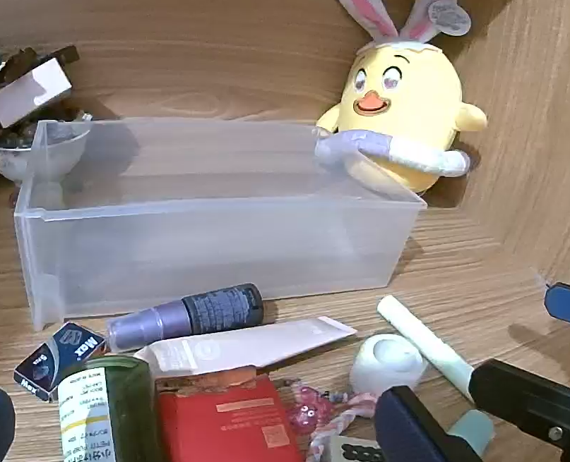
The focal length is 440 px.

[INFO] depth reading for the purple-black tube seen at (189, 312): 22.7 cm
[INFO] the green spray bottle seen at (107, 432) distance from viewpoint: 12.8 cm
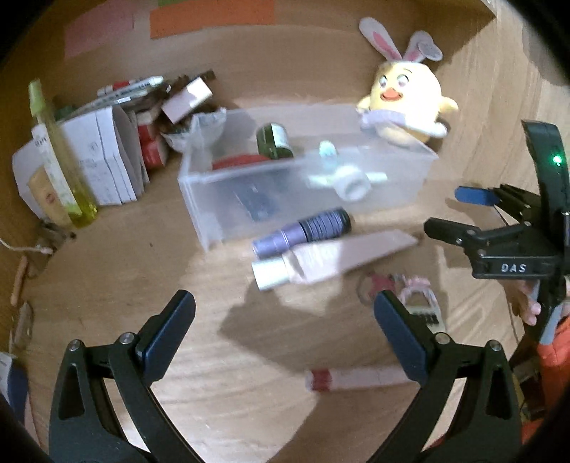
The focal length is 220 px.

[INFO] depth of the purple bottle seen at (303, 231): 18.0 cm
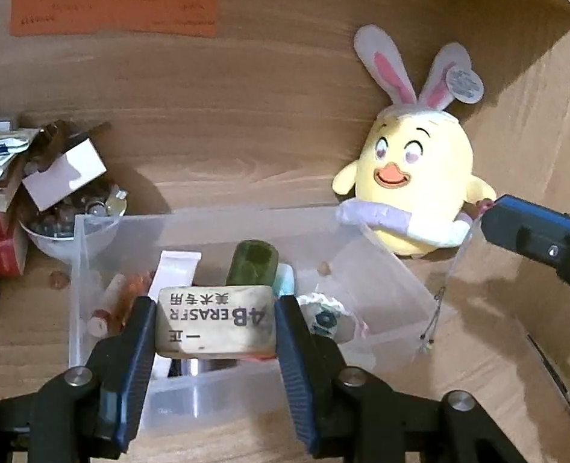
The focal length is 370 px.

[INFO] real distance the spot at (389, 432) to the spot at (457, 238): 35.8 cm
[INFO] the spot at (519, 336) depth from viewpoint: 36.7 cm
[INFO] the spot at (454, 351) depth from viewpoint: 33.4 cm
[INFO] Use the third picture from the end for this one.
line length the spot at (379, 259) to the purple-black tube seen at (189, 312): 14.7 cm
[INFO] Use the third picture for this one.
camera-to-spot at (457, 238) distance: 37.9 cm
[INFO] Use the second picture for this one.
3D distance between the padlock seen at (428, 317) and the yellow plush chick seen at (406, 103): 33.0 cm
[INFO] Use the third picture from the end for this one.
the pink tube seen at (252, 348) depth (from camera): 22.0 cm
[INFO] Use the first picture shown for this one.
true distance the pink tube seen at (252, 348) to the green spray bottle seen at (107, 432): 10.1 cm
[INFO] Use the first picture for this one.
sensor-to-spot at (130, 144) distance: 33.9 cm
